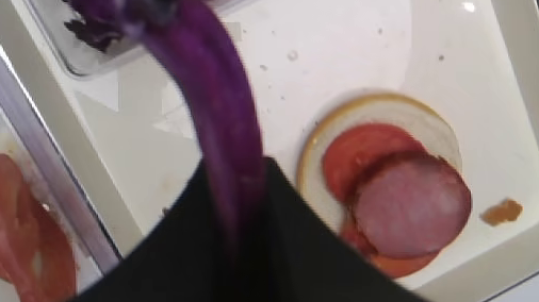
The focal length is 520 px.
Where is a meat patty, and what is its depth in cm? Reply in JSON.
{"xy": [412, 199], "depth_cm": 26.7}
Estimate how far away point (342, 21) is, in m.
0.282
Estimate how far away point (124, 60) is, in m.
0.266
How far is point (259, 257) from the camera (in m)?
0.095
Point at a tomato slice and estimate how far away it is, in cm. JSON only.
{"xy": [25, 245], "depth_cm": 23.2}
